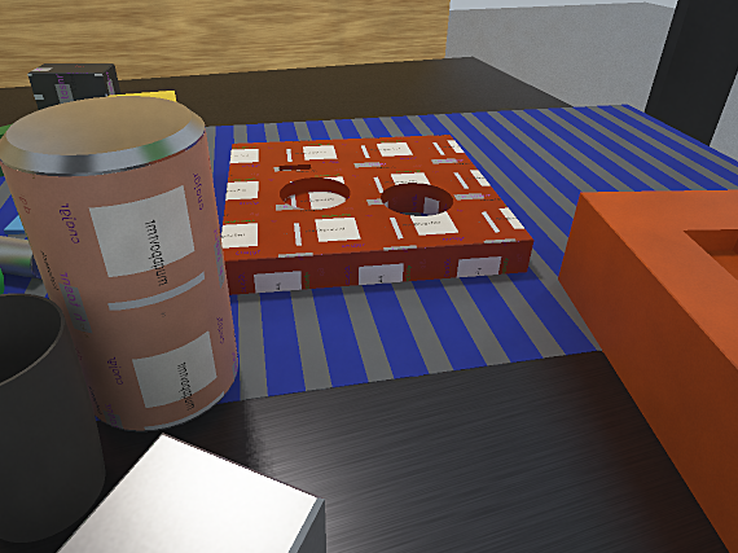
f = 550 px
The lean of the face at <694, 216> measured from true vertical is 90 deg.
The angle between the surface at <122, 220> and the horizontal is 90 deg.
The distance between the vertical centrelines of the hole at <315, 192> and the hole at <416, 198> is 6.7 cm.
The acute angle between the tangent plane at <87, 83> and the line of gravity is 0 deg.
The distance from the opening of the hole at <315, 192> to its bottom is 1.1 cm.
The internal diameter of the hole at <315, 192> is 4.7 cm.
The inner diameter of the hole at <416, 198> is 4.7 cm.
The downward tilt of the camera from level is 35 deg.
